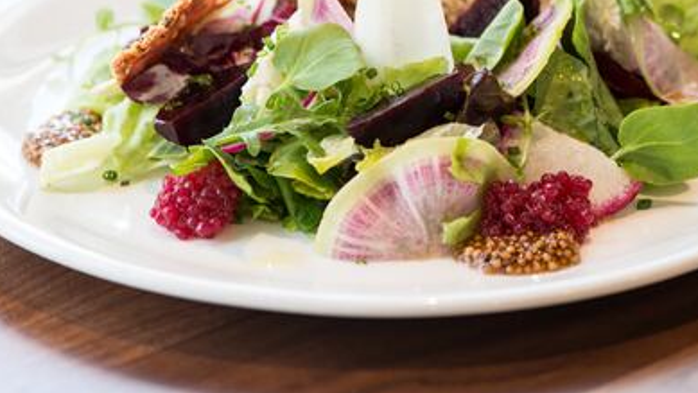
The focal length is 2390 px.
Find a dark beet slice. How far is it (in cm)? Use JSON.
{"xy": [411, 110], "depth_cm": 63.4}
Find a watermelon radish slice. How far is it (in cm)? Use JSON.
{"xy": [408, 200], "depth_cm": 62.1}
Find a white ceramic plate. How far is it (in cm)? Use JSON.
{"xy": [286, 261], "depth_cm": 62.0}
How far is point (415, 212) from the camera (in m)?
0.621
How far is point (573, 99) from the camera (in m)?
0.667
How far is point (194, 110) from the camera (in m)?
0.660
